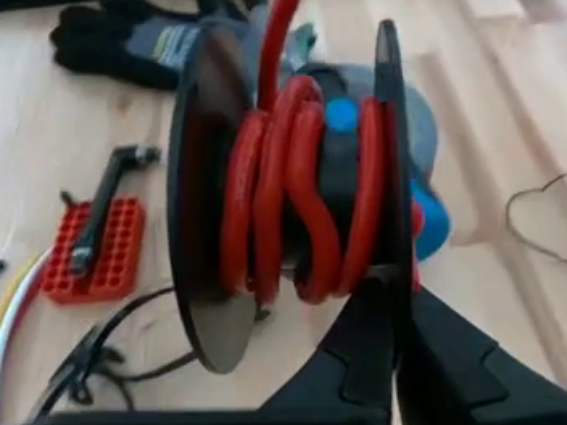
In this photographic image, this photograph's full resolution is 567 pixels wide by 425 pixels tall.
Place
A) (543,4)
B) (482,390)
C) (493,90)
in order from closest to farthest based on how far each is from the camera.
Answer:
(482,390)
(493,90)
(543,4)

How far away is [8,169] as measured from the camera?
14.93 inches

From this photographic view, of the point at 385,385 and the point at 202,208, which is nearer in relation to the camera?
the point at 385,385

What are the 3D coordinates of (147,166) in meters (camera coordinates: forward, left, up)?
(0.366, 0.091, 0.031)

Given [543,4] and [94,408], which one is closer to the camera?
[94,408]

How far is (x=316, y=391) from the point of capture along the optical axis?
6.1 cm

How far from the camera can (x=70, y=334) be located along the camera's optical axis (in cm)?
29.4

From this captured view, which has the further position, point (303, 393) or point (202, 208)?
point (202, 208)

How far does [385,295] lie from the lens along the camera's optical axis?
94mm

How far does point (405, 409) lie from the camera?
8.7cm

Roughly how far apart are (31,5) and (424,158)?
430mm

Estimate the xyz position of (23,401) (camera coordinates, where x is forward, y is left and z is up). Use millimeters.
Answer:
(274, 130, -95)

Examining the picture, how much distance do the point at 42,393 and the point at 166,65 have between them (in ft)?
0.809

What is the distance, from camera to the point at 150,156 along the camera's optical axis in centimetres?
36.2

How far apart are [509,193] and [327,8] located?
24.6 cm

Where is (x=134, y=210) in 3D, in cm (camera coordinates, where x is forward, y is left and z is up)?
(32.5, 8.9, 0.1)

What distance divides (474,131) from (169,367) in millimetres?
248

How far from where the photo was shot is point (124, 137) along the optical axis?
0.387 m

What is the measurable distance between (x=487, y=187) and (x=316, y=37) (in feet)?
0.595

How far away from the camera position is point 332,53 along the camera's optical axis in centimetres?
42.3

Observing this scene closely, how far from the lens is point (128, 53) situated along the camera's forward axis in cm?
41.7

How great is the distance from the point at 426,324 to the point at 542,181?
0.924 feet

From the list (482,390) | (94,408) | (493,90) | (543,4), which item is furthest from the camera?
(543,4)
